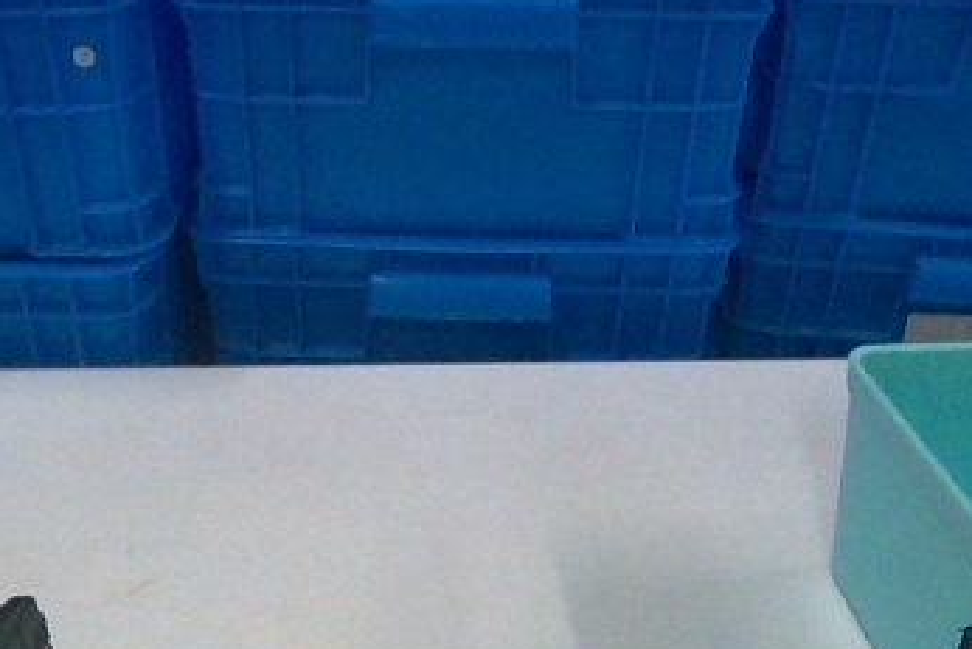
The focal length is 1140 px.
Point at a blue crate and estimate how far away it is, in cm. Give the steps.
Pixel: (507, 88)
Edges: (192, 40), (754, 40)
Apparent size = 754 - 192 = 562 px
Actual size: about 28.4 cm
Depth = focal length * actual size / apparent size = 1140 * 28.4 / 562 = 57.6 cm
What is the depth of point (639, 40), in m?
0.57
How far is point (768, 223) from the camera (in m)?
0.66
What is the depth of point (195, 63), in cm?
58.4
